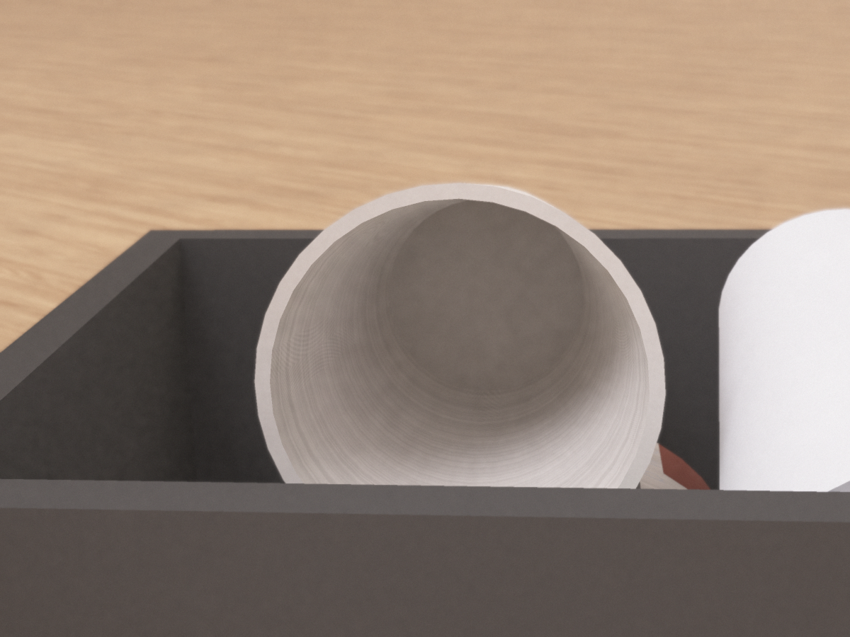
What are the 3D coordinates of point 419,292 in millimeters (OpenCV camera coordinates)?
(-1, -7, 370)

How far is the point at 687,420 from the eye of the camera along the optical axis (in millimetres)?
414

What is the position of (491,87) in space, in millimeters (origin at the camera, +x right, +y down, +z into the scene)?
(76, -265, 1666)

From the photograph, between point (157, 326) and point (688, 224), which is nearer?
point (157, 326)

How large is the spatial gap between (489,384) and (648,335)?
0.339 ft

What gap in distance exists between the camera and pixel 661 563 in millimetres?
223

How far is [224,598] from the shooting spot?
232 millimetres

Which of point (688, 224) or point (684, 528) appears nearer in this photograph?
point (684, 528)

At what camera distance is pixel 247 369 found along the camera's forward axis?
422 millimetres

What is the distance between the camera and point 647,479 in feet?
1.098

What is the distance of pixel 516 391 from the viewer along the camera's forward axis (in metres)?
0.368

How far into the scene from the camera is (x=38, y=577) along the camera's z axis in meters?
0.234

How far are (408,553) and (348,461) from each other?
3.26 inches

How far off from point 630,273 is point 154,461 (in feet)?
0.458

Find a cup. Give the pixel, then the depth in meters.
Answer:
(460,349), 0.372 meters

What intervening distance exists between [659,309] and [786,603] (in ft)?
0.619

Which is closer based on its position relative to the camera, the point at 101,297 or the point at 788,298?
the point at 788,298

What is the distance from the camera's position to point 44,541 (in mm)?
232
